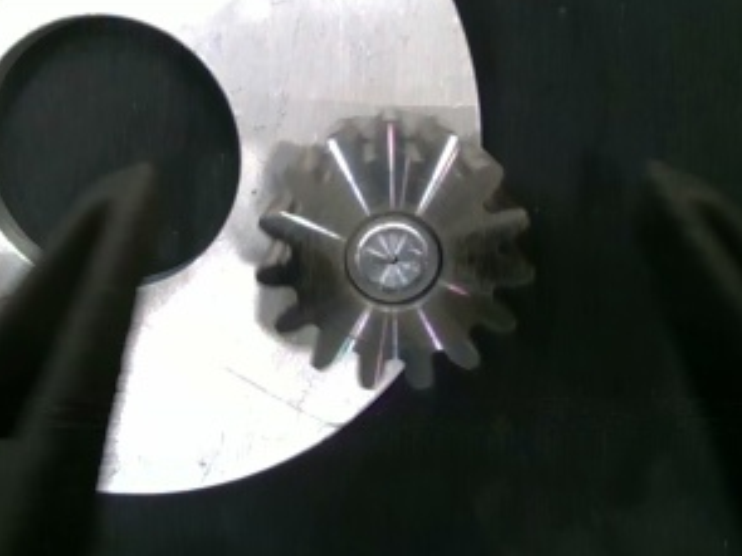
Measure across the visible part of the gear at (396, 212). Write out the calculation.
Physical size ~ 4.0 cm
Edges: (396, 114), (396, 366)
Apparent size = 366 - 114 = 252 px
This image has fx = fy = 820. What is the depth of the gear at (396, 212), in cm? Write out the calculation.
Distance = focal length * physical size / apparent size = 820 * 4.0 / 252 = 13.0 cm
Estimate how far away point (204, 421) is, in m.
0.162
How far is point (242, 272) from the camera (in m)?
0.154
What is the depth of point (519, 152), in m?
0.154
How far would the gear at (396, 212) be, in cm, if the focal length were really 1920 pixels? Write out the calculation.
Distance = focal length * physical size / apparent size = 1920 * 4.0 / 252 = 30.5 cm
